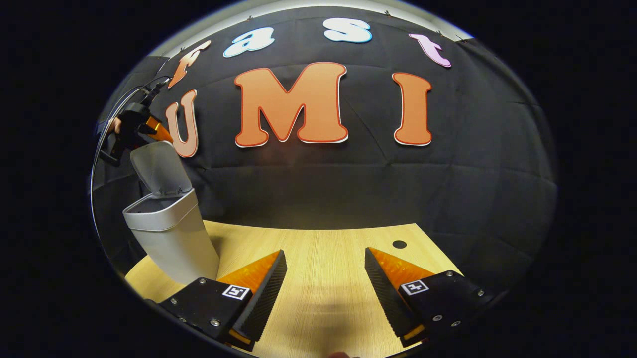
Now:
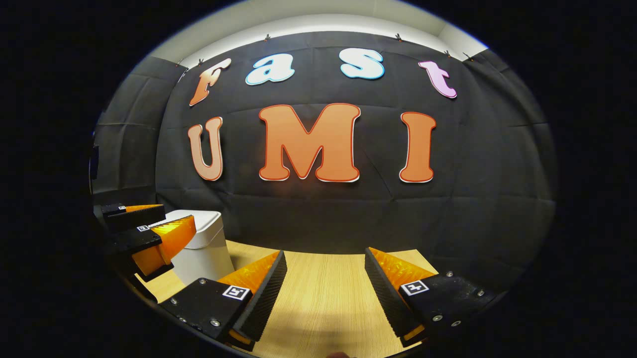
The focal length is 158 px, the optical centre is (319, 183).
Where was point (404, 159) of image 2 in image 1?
[398, 119]
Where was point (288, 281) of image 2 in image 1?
hidden
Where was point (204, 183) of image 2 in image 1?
[182, 161]
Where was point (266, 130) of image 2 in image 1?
[242, 94]
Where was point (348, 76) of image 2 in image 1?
[332, 40]
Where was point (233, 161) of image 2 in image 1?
[209, 133]
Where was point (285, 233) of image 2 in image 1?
[269, 207]
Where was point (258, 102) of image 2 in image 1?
[234, 71]
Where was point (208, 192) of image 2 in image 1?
[187, 170]
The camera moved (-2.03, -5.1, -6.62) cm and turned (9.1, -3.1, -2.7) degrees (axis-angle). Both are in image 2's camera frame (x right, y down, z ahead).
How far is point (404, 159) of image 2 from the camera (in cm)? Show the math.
Same point in image 1: (398, 119)
Lens distortion: too large to triangulate
Depth ≈ 49.4 cm
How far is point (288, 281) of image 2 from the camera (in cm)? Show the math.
Same point in image 1: hidden, so can't triangulate
Depth ≈ 43.4 cm
